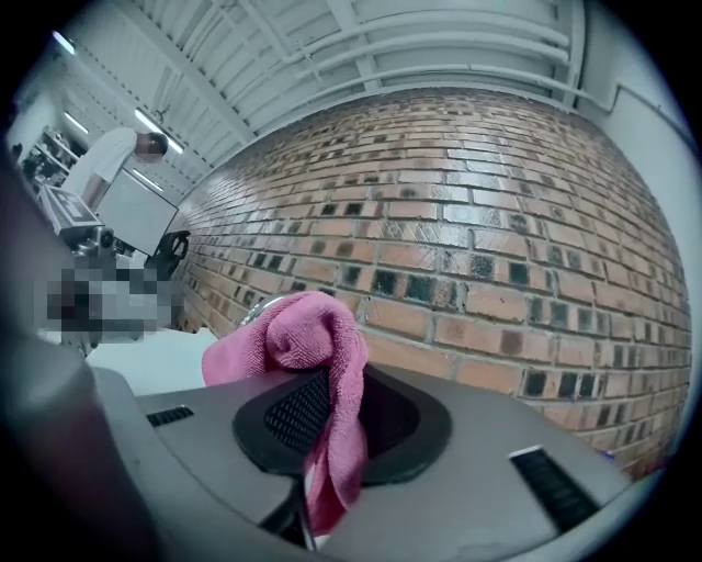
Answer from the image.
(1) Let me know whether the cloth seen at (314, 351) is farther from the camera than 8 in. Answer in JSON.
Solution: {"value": false}
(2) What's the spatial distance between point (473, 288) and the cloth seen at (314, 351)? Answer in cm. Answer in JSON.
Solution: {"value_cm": 29.1}
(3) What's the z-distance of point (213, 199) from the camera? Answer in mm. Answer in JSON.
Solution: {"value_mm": 1063}
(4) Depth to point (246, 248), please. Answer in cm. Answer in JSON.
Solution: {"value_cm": 54.4}
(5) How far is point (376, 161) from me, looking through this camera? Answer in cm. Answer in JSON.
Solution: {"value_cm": 45.6}
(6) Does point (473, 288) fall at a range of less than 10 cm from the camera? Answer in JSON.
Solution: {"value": false}
